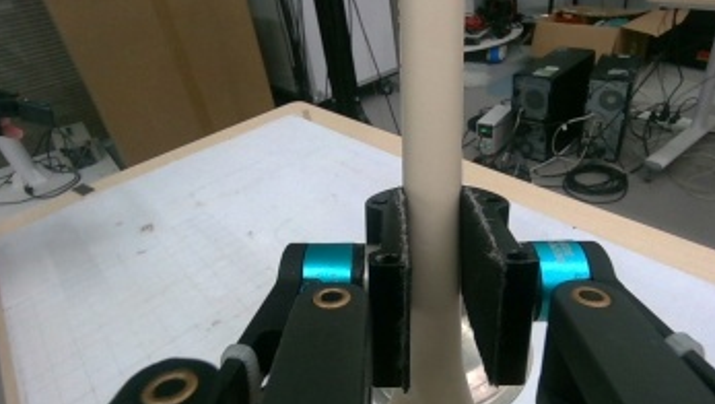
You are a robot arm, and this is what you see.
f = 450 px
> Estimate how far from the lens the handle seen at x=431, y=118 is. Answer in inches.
3.9 inches
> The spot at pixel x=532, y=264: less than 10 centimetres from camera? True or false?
true
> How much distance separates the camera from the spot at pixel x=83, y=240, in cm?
61.1 centimetres
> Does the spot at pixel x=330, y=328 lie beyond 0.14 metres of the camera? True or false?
false
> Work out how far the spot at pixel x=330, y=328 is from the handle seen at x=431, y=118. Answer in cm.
5.5 centimetres
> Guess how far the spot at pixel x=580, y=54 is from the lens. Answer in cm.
176.6 centimetres
